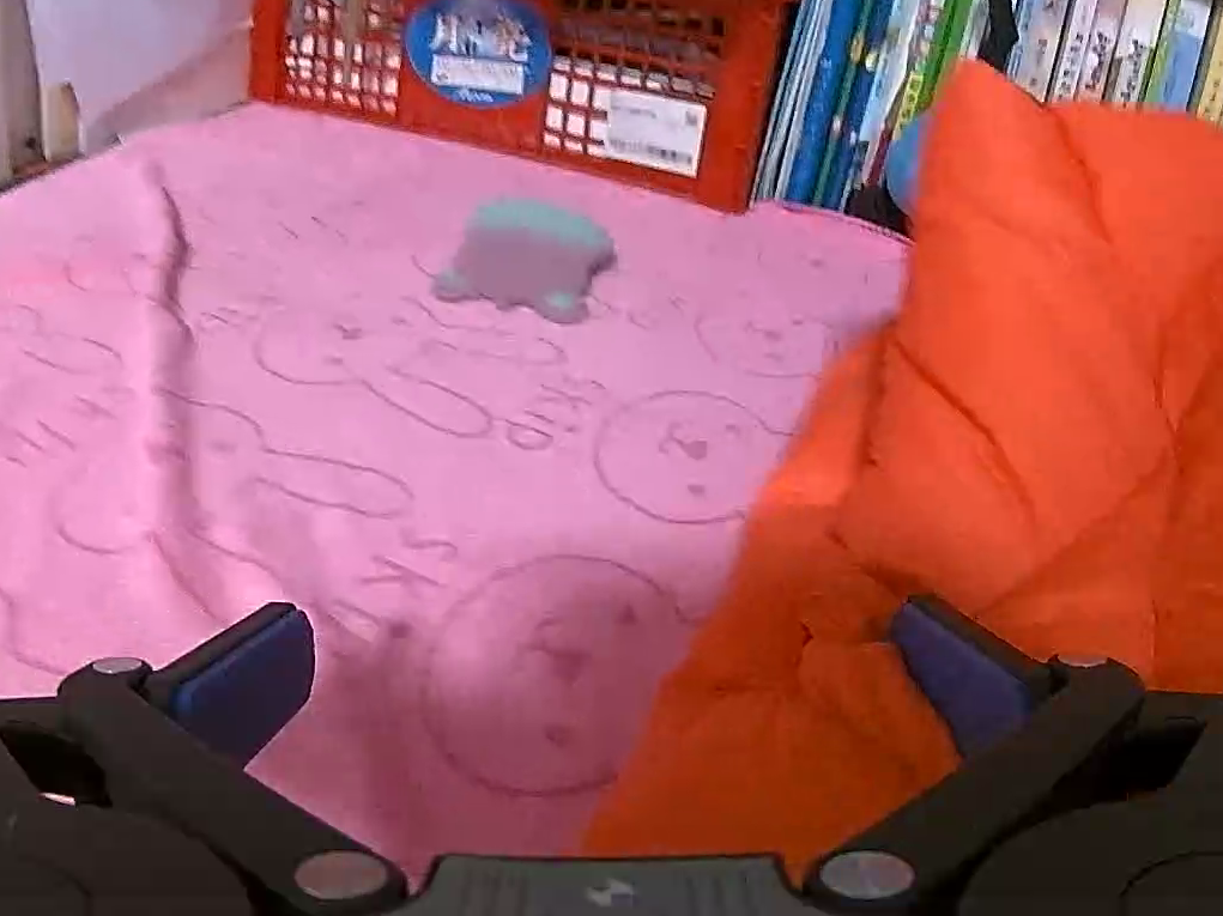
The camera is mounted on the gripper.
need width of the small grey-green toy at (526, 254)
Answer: 0.062 metres
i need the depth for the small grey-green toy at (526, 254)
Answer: 0.368 metres
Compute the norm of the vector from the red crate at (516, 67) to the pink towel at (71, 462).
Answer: 0.377 metres
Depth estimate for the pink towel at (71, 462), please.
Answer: 0.229 metres
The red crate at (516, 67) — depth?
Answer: 0.517 metres
